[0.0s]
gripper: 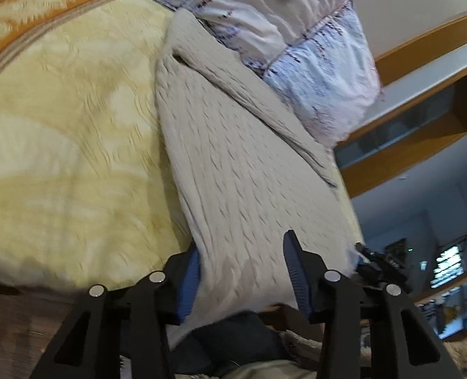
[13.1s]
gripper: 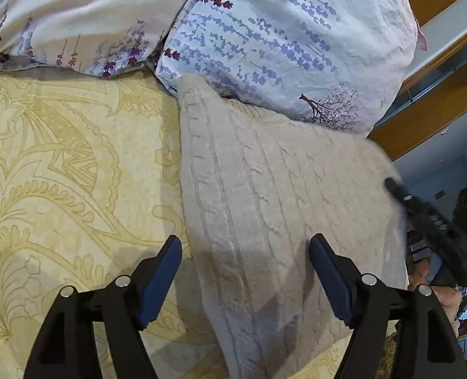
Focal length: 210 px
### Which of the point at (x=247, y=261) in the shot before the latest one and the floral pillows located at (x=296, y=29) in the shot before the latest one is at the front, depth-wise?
point at (x=247, y=261) in the shot before the latest one

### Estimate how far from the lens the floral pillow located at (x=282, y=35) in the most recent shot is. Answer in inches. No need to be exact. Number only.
6

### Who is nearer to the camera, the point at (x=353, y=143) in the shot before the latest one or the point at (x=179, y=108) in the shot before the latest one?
point at (x=179, y=108) in the shot before the latest one

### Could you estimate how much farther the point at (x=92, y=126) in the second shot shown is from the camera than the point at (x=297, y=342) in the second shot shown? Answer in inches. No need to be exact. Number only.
1

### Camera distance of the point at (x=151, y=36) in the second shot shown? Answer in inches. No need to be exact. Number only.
6

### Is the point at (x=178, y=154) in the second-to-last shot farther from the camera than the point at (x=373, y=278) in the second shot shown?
yes

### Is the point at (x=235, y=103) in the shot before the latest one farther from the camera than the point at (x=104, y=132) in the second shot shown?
yes

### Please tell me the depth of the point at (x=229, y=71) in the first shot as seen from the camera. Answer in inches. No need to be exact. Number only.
11

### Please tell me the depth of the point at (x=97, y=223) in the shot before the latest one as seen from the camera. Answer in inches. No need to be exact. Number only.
3

